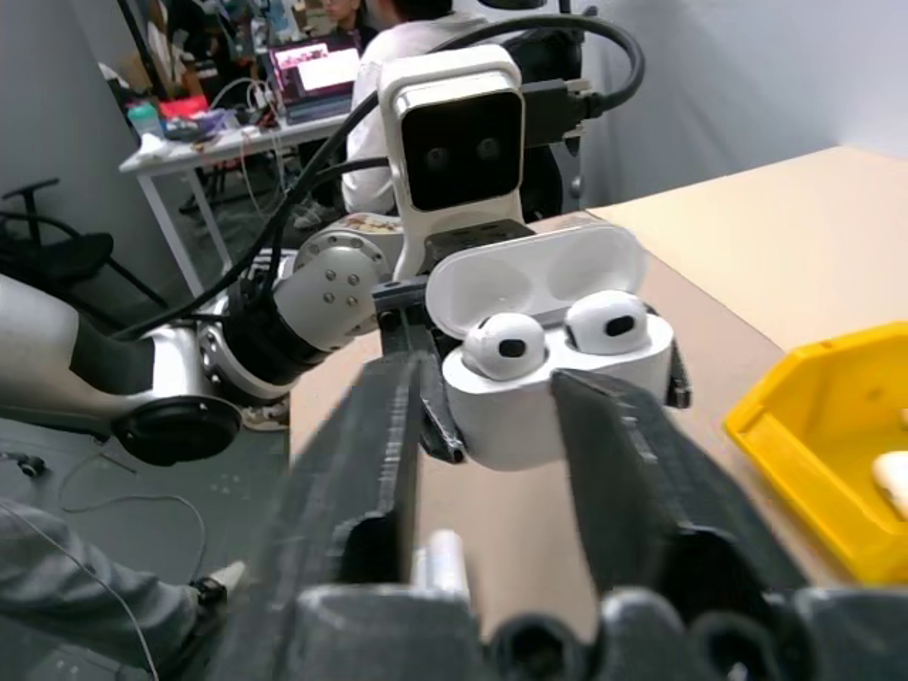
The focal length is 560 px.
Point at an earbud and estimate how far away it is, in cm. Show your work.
Position in the image: (505, 346)
Edges: (463, 346), (544, 346)
Size in the image = 544 - 463 = 81 px
Real size ≈ 1.8 cm
Depth = focal length * real size / size in the image = 560 * 1.8 / 81 = 12.4 cm
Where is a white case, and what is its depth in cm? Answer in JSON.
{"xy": [534, 275], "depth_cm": 13.3}
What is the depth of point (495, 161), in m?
0.188
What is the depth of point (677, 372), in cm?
14.6
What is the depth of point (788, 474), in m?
0.299
